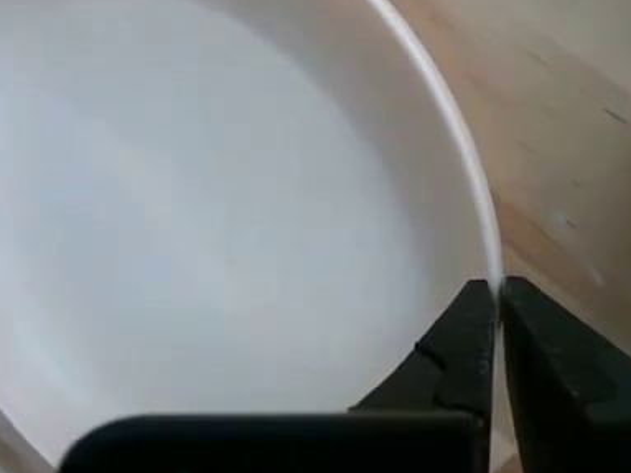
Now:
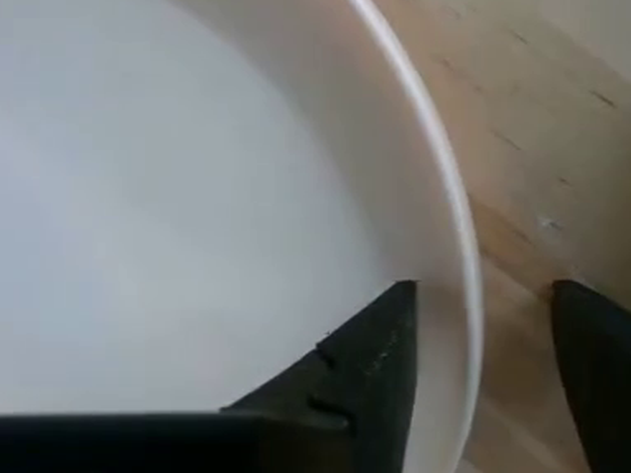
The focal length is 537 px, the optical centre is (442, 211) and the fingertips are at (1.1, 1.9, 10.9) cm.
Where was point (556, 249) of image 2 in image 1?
[571, 244]
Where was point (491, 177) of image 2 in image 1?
[511, 177]
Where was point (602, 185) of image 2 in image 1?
[610, 188]
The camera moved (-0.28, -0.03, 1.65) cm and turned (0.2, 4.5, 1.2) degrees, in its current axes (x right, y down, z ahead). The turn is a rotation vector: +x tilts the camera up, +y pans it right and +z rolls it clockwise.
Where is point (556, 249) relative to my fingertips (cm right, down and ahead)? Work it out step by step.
Same point in image 1: (571, 244)
Lens distortion: small
Without the rotation = (571, 244) rotated by (-0.2, -4.5, -1.2) degrees = (528, 243)
Disparity in x = 528 - 556 = -28 px
Pixels from centre = 528 - 442 = 86 px
Depth = (focal length * move right - pixels from centre * move ahead) / disparity = (537 * (-0.28) - 86 * 1.65) / (-28) = (-150.36 - 141.9) / (-28) = -292.26 / (-28) = 10.4 cm
Right of the camera = (x - centre x) * depth / focal length = (556 - 442) * 10.4 / 537 = 2.2 cm
Down from the camera = (y - centre y) * depth / focal length = (249 - 211) * 10.4 / 537 = 0.7 cm
From the fingertips = (right, down, depth) - fingertips = (2.2, 0.7, 10.4) - (1.1, 1.9, 10.9) = (1.1, -1.2, -0.5) cm
Between the fingers? maybe
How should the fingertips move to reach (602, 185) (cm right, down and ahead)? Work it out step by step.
Same point in image 1: (610, 188)
Lens distortion: small
Without the rotation = (610, 188) rotated by (-0.2, -4.5, -1.2) degrees = (564, 187)
Disparity in x = 564 - 602 = -38 px
Pixels from centre = 564 - 442 = 122 px
Depth = (focal length * move right - pixels from centre * move ahead) / disparity = (537 * (-0.28) - 122 * 1.65) / (-38) = (-150.36 - 201.3) / (-38) = -351.66 / (-38) = 9.3 cm
Right of the camera = (x - centre x) * depth / focal length = (602 - 442) * 9.3 / 537 = 2.8 cm
Down from the camera = (y - centre y) * depth / focal length = (185 - 211) * 9.3 / 537 = -0.5 cm
From the fingertips = (right, down, depth) - fingertips = (2.8, -0.5, 9.3) - (1.1, 1.9, 10.9) = (1.7, -2.4, -1.6) cm
Between the fingers? no
